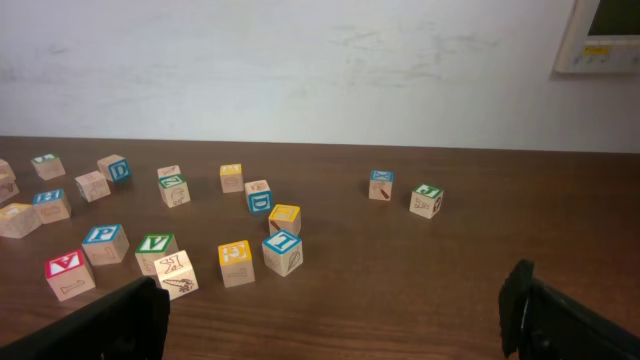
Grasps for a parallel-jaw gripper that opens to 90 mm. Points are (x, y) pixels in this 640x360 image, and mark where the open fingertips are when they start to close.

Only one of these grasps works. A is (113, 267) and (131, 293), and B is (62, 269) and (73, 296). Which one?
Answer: B

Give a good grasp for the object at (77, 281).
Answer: [[40, 293], [104, 267]]

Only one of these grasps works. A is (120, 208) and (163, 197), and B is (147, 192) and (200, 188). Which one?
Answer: B

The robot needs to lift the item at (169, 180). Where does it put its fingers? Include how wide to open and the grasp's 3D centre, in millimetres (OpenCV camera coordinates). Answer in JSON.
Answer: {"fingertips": [[153, 195], [191, 185]], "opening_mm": 54, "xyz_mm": [-211, 17, 474]}

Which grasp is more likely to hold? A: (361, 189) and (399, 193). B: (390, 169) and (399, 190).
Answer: A

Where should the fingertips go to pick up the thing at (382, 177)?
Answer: [[363, 192], [396, 188]]

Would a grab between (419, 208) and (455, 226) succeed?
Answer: No

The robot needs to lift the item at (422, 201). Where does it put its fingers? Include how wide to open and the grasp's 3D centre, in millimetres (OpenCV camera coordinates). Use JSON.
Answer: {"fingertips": [[403, 212], [451, 206]], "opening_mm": 66, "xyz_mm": [143, 40, 419]}

